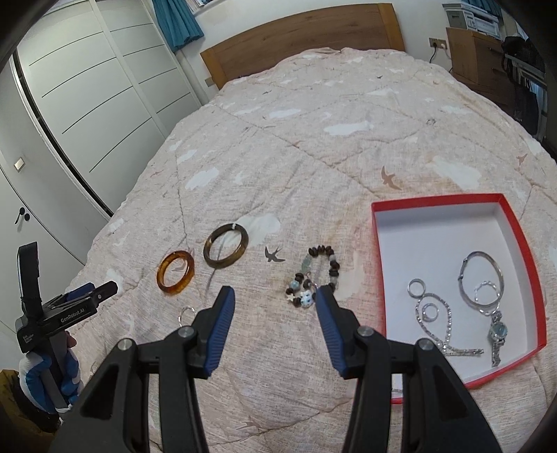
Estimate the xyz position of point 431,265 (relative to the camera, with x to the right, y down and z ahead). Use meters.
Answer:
(0.172, 0.034, 0.189)

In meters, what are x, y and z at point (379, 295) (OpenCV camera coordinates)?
(0.106, 0.062, 0.194)

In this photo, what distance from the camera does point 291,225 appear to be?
0.290 meters

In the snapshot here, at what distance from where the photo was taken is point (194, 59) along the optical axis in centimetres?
132.0

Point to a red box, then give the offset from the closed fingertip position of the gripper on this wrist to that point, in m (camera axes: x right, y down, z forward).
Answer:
(434, 237), offset (0.190, -0.034, 0.075)

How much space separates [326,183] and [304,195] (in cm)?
4.3

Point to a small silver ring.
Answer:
(186,313)

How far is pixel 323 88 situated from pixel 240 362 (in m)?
0.908

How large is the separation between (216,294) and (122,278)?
0.261m

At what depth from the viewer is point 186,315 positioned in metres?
0.271

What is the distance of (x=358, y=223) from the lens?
0.839 ft

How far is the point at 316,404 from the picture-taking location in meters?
0.150

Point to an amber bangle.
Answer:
(173, 291)

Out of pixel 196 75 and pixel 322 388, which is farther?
pixel 196 75

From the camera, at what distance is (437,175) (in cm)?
24.9

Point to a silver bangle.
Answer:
(465, 268)

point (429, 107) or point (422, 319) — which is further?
point (429, 107)

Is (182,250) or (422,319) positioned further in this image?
(182,250)

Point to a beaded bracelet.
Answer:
[321, 251]

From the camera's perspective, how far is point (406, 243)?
0.216 metres

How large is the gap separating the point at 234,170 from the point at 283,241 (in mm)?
255

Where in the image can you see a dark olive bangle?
(219, 264)

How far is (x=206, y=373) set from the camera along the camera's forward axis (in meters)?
0.063
